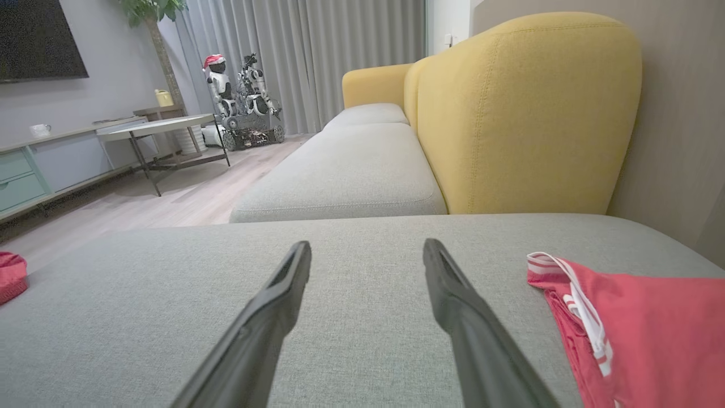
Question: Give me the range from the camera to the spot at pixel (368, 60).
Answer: Roughly 334.9 centimeters

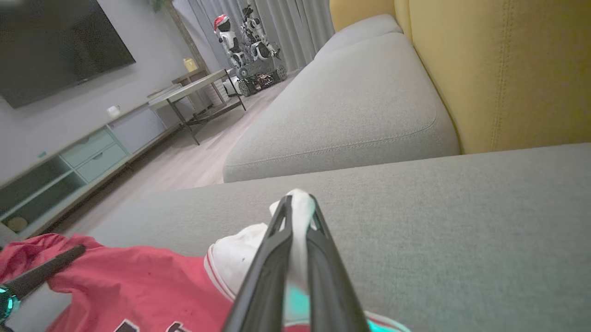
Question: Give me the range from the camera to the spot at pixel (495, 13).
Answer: Roughly 25.8 centimeters

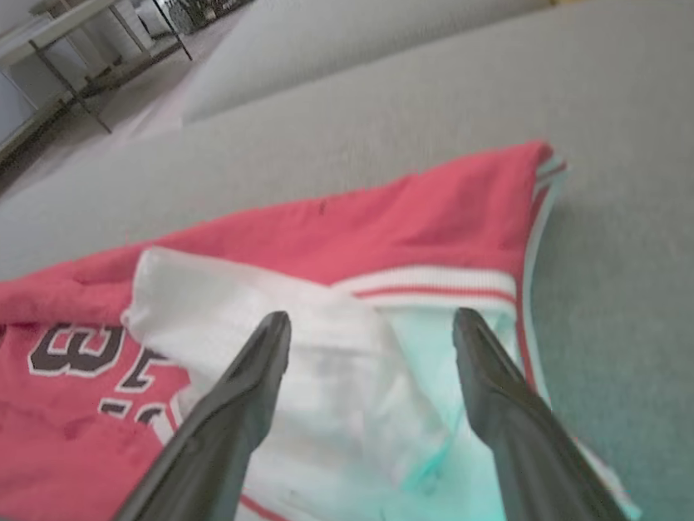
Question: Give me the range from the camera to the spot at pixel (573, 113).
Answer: Roughly 20.9 centimeters

